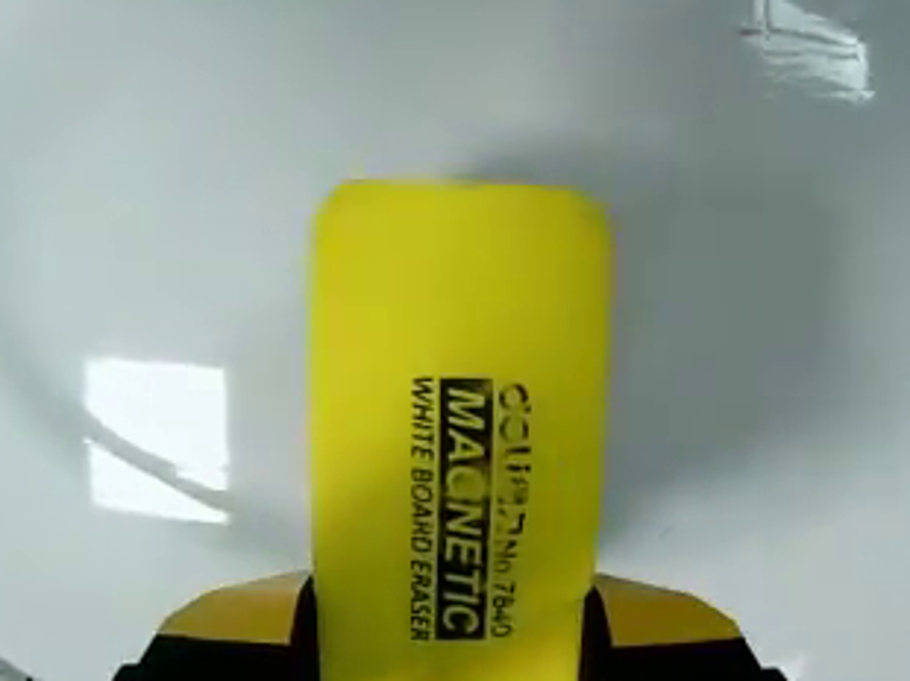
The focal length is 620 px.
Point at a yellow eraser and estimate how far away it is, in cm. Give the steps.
Pixel: (456, 295)
Opposite edges: (312, 478), (600, 478)
Apparent size = 600 − 312 = 288 px
Real size ≈ 4.3 cm
Depth = focal length × real size ÷ apparent size = 620 × 4.3 ÷ 288 = 9.3 cm
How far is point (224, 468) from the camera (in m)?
0.161
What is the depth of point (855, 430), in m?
0.168
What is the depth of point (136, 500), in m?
0.161
